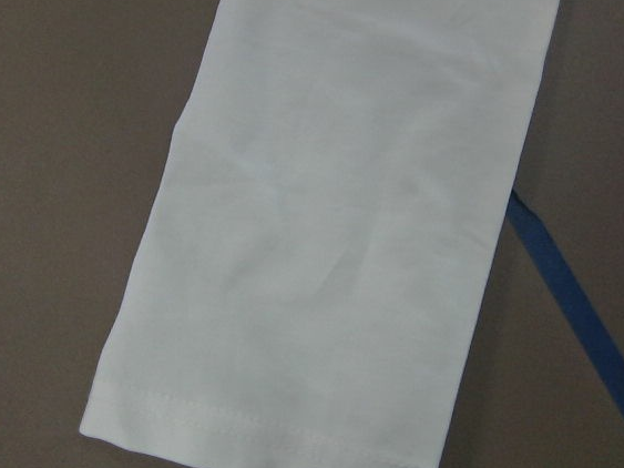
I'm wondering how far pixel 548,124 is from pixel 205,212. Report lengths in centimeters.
12.9 centimeters.

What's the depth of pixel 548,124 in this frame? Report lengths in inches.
7.3 inches.

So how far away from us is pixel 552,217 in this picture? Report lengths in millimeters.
179 millimeters.

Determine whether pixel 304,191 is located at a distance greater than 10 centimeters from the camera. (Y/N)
Y.

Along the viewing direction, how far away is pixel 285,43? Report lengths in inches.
7.9 inches.

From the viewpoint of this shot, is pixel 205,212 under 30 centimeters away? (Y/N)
Y.

